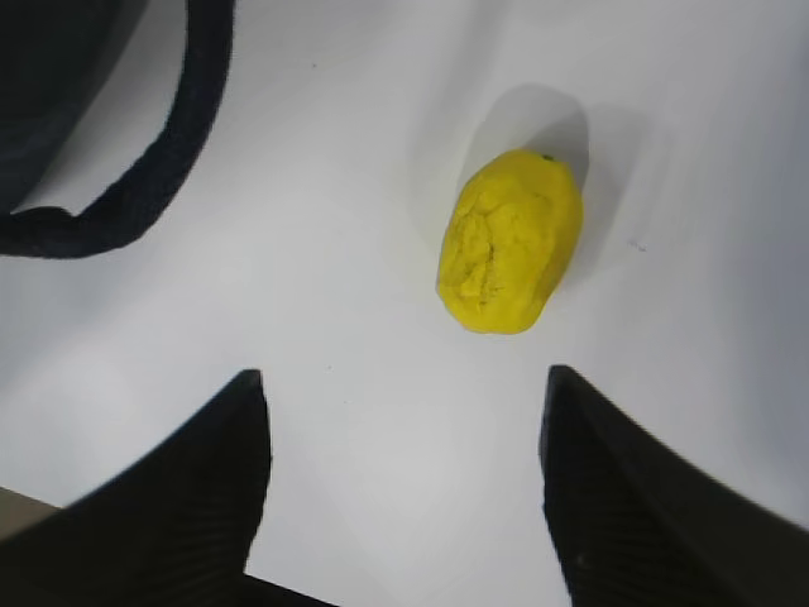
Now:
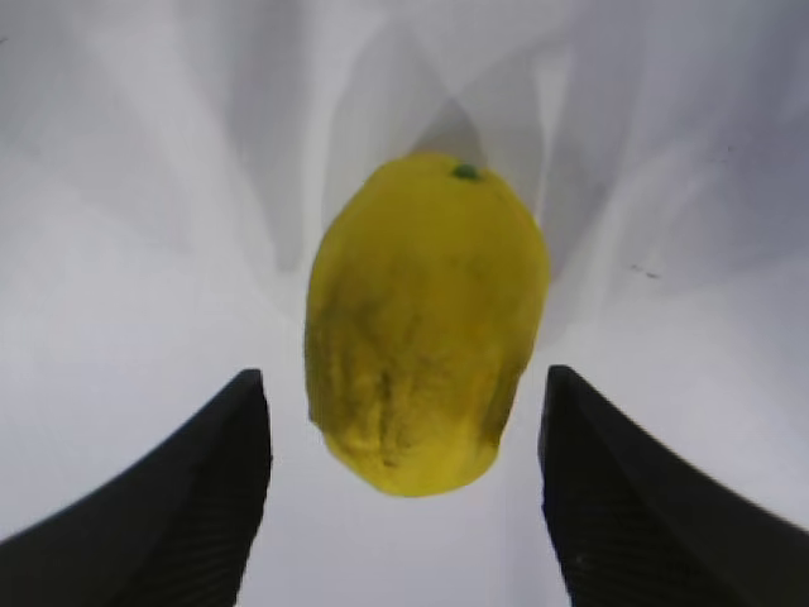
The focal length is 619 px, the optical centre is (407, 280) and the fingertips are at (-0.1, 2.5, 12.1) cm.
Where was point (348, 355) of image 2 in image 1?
[474, 237]
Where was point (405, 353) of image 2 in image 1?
[507, 235]
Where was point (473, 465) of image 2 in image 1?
[529, 310]
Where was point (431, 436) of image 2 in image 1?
[510, 285]
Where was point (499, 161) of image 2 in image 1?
[566, 159]
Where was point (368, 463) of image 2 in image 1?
[469, 304]
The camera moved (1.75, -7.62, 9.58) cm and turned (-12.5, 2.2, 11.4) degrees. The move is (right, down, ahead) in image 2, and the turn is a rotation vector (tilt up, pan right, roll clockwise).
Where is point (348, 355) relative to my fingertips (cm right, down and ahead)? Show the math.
Same point in image 1: (474, 237)
Lens distortion: small
Corrected for the turn = (474, 237) rotated by (12.5, -2.2, -11.4) degrees = (428, 87)
Disparity in y = 87 − 355 = -268 px
Pixels from centre = 87 − 280 = -193 px
Depth = (focal length × move down − pixels from centre × move ahead) / disparity = (619 × (-7.62) − (-193) × 9.58) / (-268) = (-4716.78 − (-1848.94)) / (-268) = -2867.84 / (-268) = 10.7 cm
Right of the camera = (x − centre x) × depth / focal length = (348 − 407) × 10.7 / 619 = -1.0 cm
Down from the camera = (y − centre y) × depth / focal length = (355 − 280) × 10.7 / 619 = 1.3 cm
From the fingertips = (right, down, depth) − fingertips = (-1.0, 1.3, 10.7) − (-0.1, 2.5, 12.1) = (-0.9, -1.2, -1.4) cm
Between the fingers? maybe
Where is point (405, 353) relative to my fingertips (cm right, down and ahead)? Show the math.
Same point in image 1: (507, 235)
Lens distortion: small
Corrected for the turn = (507, 235) rotated by (12.5, -2.2, -11.4) degrees = (462, 79)
Disparity in y = 79 − 353 = -274 px
Pixels from centre = 79 − 280 = -201 px
Depth = (focal length × move down − pixels from centre × move ahead) / disparity = (619 × (-7.62) − (-201) × 9.58) / (-274) = (-4716.78 − (-1925.58)) / (-274) = -2791.2 / (-274) = 10.2 cm
Right of the camera = (x − centre x) × depth / focal length = (405 − 407) × 10.2 / 619 = 0.0 cm
Down from the camera = (y − centre y) × depth / focal length = (353 − 280) × 10.2 / 619 = 1.2 cm
From the fingertips = (right, down, depth) − fingertips = (0.0, 1.2, 10.2) − (-0.1, 2.5, 12.1) = (0.1, -1.3, -1.9) cm
Between the fingers? no
